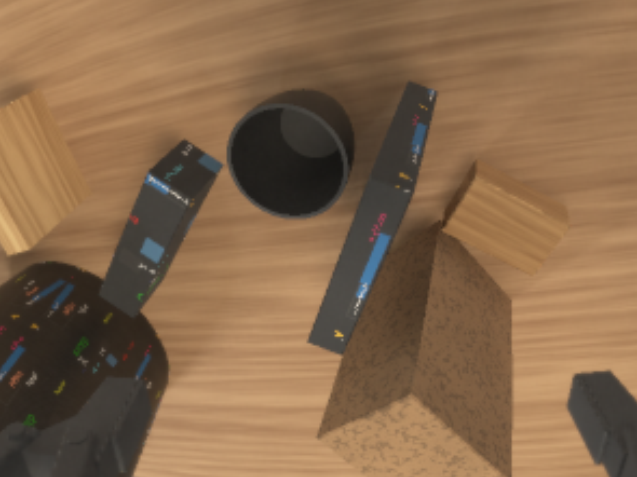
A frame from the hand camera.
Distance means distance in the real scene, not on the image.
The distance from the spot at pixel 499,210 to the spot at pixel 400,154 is 89 millimeters.
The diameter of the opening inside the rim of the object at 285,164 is 51 millimeters.
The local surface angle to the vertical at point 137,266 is 90 degrees.
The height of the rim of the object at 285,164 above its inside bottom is 45 millimeters.
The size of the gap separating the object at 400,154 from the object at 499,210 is 26 millimeters.
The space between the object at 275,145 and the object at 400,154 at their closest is 9 millimeters.
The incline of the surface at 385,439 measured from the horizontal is 0 degrees.
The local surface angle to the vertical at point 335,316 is 90 degrees.
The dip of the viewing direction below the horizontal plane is 55 degrees.
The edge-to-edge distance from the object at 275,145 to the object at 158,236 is 31 millimeters.
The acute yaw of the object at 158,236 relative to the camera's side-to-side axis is 60 degrees.
